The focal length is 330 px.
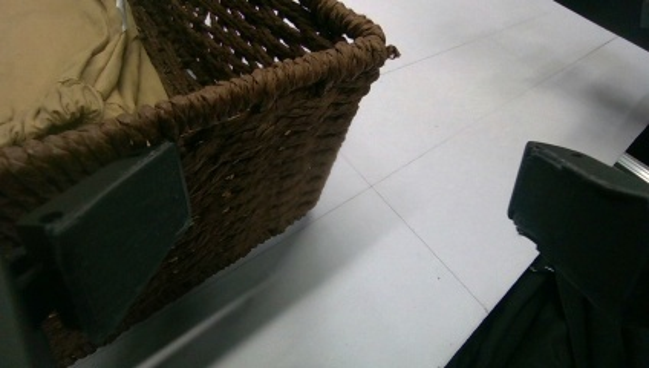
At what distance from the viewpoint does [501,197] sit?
0.259m

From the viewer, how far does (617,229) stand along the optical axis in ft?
0.203

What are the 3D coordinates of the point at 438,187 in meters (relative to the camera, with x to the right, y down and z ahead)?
(0.086, 0.003, 0.250)

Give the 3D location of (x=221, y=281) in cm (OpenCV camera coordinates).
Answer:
(-5.5, 5.2, 17.7)

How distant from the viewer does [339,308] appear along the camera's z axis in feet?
0.596

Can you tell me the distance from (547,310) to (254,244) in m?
0.187

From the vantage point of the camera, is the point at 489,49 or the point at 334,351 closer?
the point at 334,351

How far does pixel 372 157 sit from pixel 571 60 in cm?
36.7

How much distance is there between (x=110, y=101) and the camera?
192 mm

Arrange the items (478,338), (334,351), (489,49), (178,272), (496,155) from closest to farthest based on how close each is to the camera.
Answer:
1. (178,272)
2. (334,351)
3. (478,338)
4. (496,155)
5. (489,49)

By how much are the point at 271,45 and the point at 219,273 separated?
0.405 ft

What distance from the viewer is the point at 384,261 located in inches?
8.05

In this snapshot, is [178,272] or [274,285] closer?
[178,272]

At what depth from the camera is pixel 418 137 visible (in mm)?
279

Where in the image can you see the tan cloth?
[54, 69]

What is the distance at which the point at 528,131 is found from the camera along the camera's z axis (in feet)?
1.041

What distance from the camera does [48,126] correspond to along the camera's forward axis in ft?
0.496

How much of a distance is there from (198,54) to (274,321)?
7.60 inches
